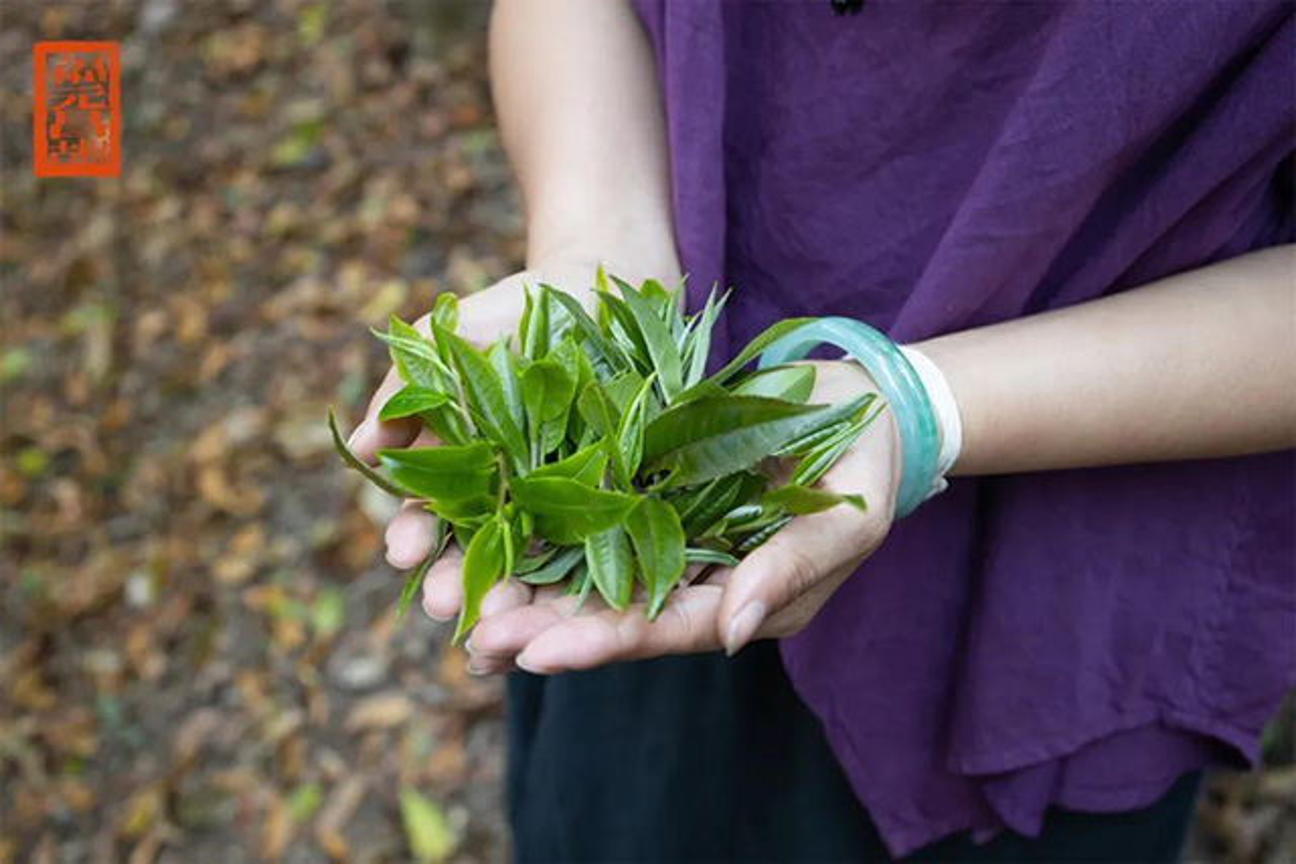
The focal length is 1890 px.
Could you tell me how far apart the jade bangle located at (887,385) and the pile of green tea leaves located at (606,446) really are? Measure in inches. 3.9 inches.
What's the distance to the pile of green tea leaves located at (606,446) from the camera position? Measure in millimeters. 621 millimeters.
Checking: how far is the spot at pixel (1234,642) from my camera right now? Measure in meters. 0.716 meters.
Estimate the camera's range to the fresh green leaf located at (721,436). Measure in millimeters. 615 millimeters.
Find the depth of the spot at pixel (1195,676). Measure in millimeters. 717 millimeters.
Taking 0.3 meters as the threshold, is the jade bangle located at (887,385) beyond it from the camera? Yes.
